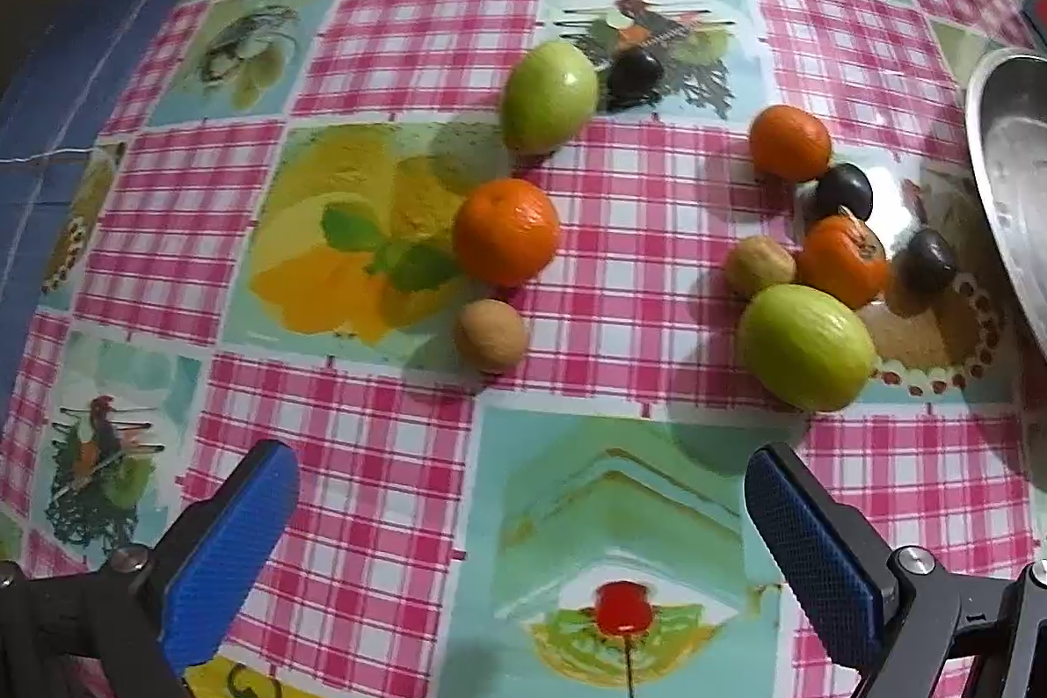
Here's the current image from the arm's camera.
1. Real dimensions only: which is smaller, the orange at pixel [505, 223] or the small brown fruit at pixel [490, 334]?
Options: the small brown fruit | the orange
the small brown fruit
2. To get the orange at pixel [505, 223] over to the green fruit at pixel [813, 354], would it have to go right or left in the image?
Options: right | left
right
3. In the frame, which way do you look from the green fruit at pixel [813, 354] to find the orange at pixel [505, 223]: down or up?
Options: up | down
up
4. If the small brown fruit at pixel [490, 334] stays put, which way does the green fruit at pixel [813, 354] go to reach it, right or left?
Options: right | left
left
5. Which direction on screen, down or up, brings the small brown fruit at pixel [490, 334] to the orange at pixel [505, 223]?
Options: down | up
up
